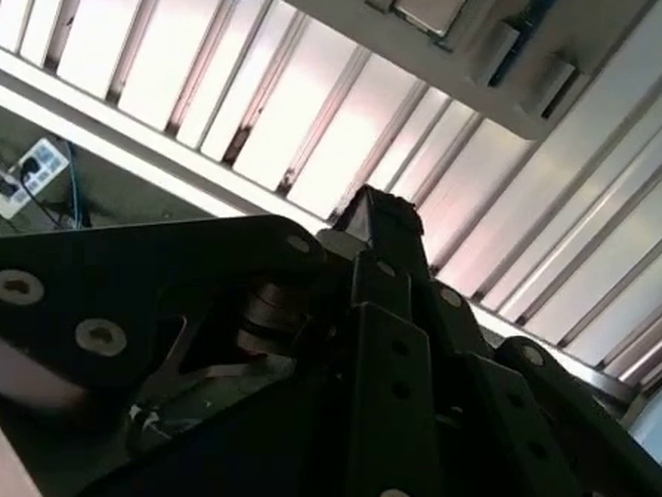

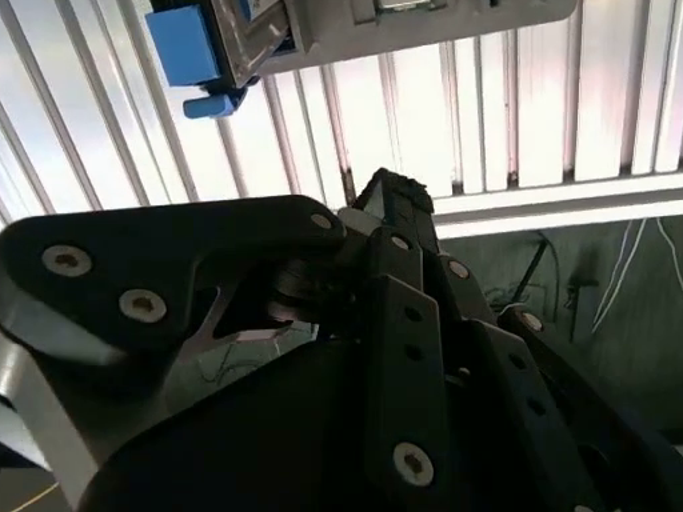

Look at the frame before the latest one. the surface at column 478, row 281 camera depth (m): 0.417
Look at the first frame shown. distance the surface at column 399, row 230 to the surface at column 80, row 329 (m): 0.094
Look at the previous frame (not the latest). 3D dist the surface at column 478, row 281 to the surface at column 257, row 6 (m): 0.232
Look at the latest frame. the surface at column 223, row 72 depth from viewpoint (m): 0.197
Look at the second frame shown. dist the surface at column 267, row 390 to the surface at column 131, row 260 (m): 0.028
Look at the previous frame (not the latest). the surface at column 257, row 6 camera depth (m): 0.336
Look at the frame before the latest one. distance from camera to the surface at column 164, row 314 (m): 0.090
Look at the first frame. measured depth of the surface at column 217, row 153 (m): 0.381
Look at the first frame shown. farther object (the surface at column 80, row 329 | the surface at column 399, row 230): surface at column 399, row 230
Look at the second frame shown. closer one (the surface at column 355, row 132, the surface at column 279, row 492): surface at column 279, row 492
